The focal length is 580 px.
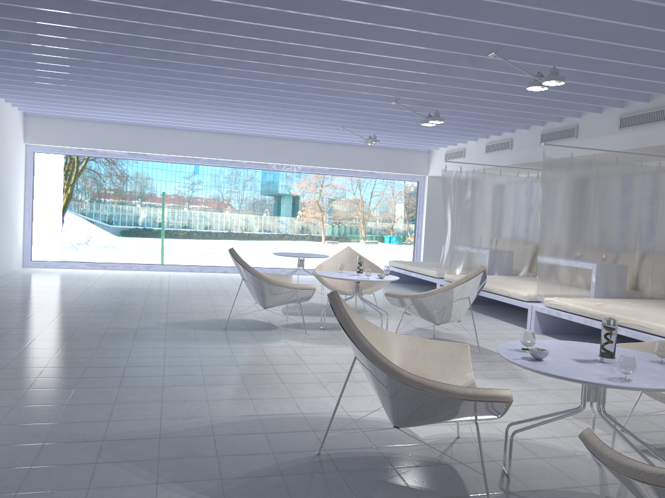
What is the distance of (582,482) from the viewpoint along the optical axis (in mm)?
2504

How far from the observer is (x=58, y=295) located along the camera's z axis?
678cm

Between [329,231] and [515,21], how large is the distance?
28.5 ft

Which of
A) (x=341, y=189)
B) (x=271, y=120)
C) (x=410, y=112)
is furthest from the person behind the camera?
(x=341, y=189)

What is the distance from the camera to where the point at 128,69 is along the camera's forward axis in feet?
19.3

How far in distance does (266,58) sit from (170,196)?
6.86 m

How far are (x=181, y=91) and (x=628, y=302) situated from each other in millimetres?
5370

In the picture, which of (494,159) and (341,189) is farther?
(341,189)

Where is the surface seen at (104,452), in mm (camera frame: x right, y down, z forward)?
(-1003, 897, 2536)

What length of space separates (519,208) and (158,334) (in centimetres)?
561

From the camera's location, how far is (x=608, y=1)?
12.1ft

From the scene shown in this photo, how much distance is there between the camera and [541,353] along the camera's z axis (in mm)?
2410

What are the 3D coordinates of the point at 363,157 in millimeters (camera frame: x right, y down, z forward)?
(583, -1701, 10661)

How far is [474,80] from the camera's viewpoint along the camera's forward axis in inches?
213

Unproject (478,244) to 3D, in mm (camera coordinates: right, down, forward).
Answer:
(2101, -70, 8300)

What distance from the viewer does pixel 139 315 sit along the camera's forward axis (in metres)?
5.80

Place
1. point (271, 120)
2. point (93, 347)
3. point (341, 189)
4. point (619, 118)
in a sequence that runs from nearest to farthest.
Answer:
point (93, 347) → point (619, 118) → point (271, 120) → point (341, 189)

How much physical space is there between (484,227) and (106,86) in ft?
17.5

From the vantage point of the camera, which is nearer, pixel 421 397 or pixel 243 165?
pixel 421 397

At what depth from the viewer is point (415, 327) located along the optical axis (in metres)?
5.97

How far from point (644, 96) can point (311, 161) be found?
575 cm

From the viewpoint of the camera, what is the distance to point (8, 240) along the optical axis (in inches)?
335

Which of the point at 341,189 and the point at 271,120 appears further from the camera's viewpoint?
the point at 341,189
